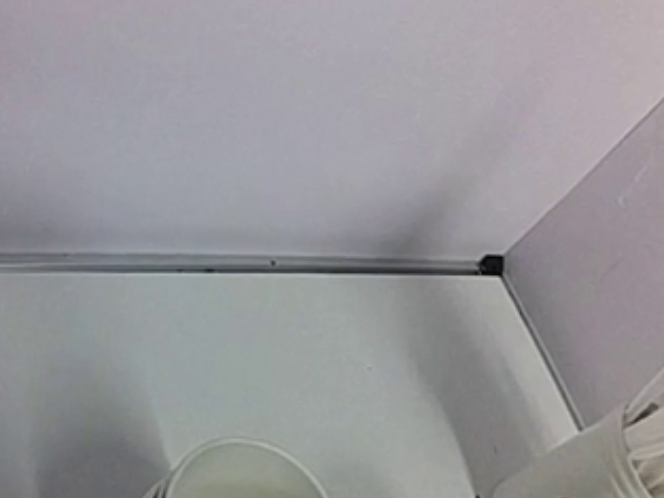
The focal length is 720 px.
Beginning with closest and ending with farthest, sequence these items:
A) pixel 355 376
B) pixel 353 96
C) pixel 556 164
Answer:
pixel 353 96 → pixel 355 376 → pixel 556 164

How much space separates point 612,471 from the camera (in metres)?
0.475

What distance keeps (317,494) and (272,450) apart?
31mm

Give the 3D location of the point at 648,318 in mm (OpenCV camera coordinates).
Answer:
(330, 66, 701)

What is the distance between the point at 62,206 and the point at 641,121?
57.6cm

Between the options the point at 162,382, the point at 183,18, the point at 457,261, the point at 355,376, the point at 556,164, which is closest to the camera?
the point at 183,18

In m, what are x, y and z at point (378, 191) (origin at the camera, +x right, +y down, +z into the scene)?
(0.042, -0.052, 0.652)

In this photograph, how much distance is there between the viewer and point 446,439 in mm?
607

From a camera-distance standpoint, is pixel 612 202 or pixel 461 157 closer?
pixel 461 157

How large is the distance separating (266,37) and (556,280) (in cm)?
47.7

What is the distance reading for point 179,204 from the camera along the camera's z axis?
22.11 inches

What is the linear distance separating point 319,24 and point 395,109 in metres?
0.122

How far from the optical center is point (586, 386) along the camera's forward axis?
2.451 feet

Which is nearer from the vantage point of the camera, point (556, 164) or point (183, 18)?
point (183, 18)

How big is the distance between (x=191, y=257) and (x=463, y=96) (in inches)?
10.49

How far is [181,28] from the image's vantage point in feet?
1.401

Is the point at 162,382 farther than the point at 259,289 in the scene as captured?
No

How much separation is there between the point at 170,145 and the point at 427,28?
203 mm

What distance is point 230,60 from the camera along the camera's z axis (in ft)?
1.524

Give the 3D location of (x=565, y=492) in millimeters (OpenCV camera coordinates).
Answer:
(180, 180, 506)

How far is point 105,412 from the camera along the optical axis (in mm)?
459

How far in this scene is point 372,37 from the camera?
49.4cm

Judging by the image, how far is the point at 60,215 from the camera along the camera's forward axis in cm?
51.2
